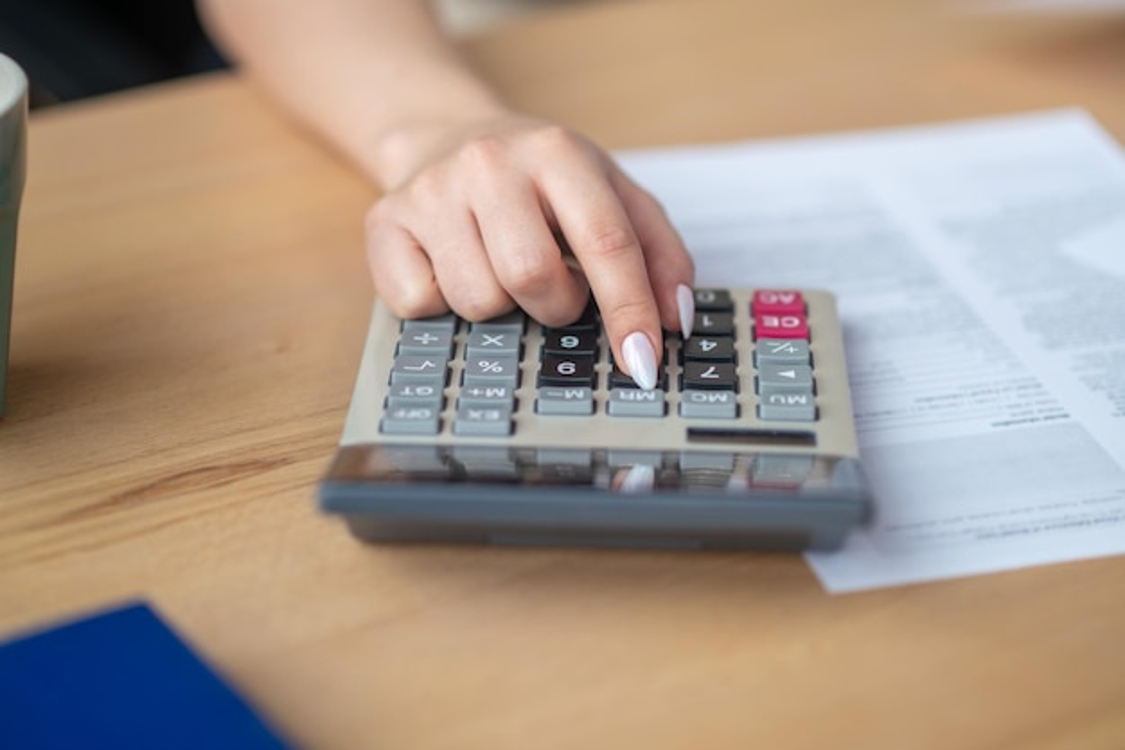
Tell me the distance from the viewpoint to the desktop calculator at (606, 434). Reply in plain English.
Approximately 55.1 centimetres.
